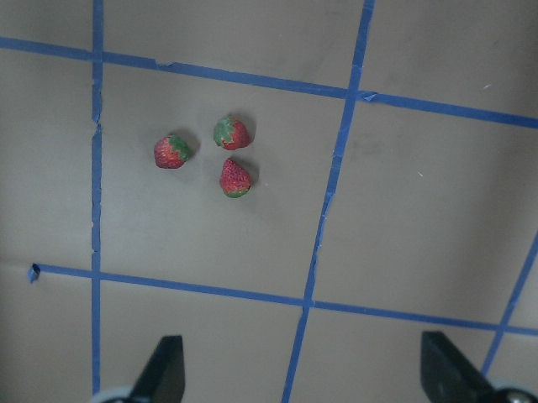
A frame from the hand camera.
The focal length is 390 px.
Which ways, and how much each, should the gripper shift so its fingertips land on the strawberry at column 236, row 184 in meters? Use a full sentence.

In the tool frame, the strawberry at column 236, row 184 is offset from the fingertips by 0.047 m to the left, 0.053 m up and 0.223 m forward.

